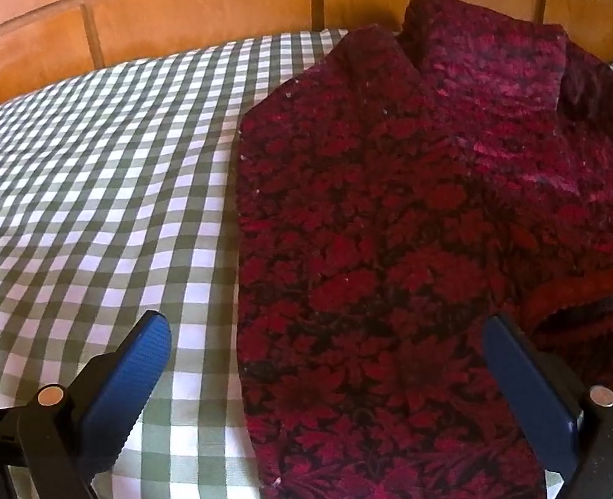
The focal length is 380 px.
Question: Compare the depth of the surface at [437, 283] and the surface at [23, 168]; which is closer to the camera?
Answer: surface at [437, 283]

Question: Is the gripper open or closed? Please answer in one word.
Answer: Open

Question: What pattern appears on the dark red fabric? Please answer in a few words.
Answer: A floral and leafy pattern

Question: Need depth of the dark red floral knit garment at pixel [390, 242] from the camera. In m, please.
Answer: 0.17

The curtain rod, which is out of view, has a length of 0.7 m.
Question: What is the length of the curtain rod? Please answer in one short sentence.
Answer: The curtain rod is 0.7 m long.

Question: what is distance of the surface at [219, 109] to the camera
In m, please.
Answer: 0.36

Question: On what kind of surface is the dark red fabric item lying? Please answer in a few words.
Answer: A checked cloth

